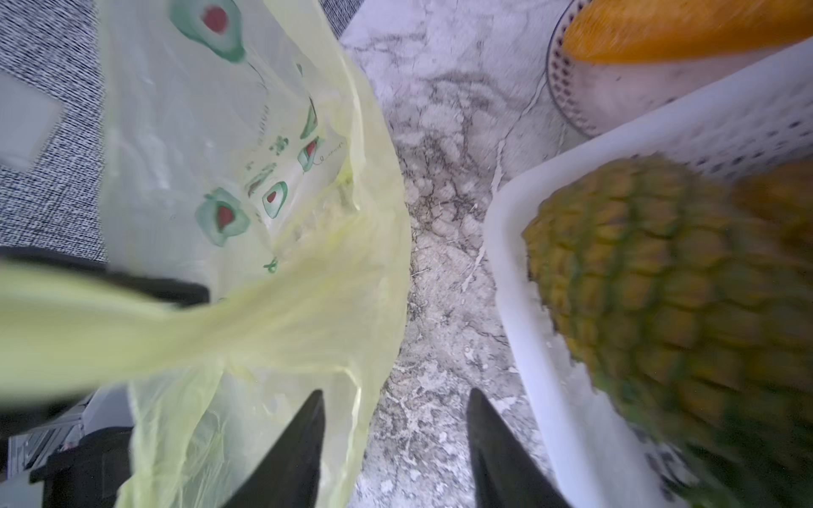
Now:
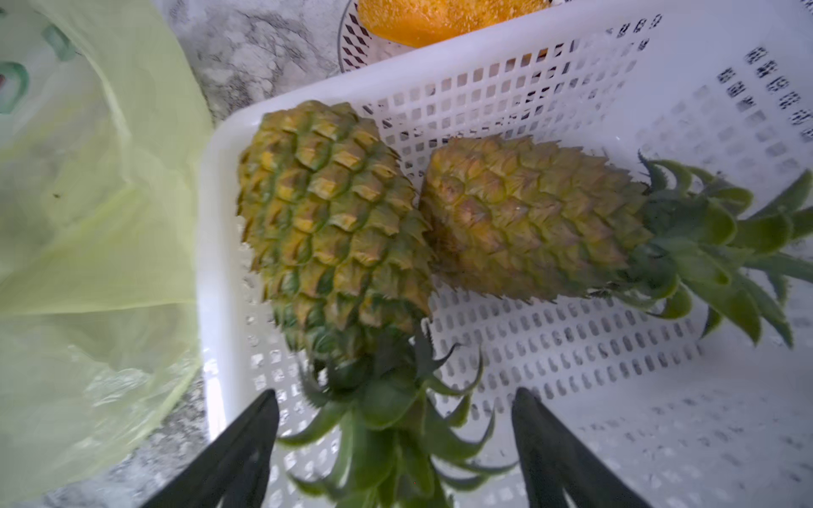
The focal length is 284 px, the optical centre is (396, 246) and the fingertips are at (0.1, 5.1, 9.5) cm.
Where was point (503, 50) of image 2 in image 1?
out of view
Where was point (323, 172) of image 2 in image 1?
[686, 239]
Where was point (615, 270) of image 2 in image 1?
out of view
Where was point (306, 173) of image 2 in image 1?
[664, 243]
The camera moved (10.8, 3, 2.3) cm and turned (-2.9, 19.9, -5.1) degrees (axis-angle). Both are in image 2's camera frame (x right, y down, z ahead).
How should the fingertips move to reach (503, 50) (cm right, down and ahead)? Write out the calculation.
Same point in image 1: out of view, so can't triangulate
Depth by eye: about 17.2 cm
Right of the camera: about 6.5 cm
Down from the camera: about -11.1 cm
From the fingertips = (right, down, depth) - fingertips = (6.5, -11.1, 17.2) - (0.1, 5.1, 9.5) = (6.4, -16.2, 7.7) cm
Between the fingers? no
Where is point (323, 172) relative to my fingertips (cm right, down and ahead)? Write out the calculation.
Same point in image 1: (686, 239)
Lens distortion: small
With the camera's turn undone = (686, 239) rotated by (2.9, -19.9, 5.1) degrees = (533, 244)
Shift in x = 533 - 323 = 210 px
Pixels from centre = 533 - 396 = 137 px
Depth = (focal length * move right - pixels from centre * move ahead) / shift = (284 * 10.8 - 137 * 2.3) / 210 = (3067.2 - 315.1) / 210 = 2752.1 / 210 = 13.1 cm
Right of the camera: about -3.4 cm
Down from the camera: about -3.2 cm
From the fingertips = (right, down, depth) - fingertips = (-3.4, -3.2, 13.1) - (0.1, 5.1, 9.5) = (-3.5, -8.3, 3.6) cm
Between the fingers? no
